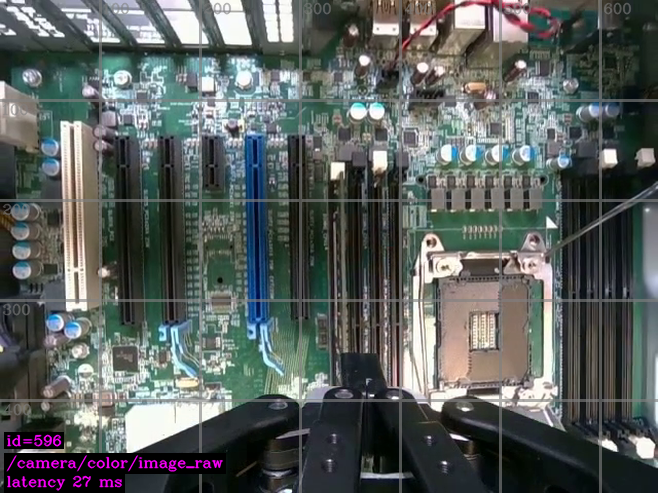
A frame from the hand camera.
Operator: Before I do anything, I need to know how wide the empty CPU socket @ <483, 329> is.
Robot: Somewhere near 4.6 centimetres.
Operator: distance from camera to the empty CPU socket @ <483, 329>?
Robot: It's about 21.1 centimetres away.
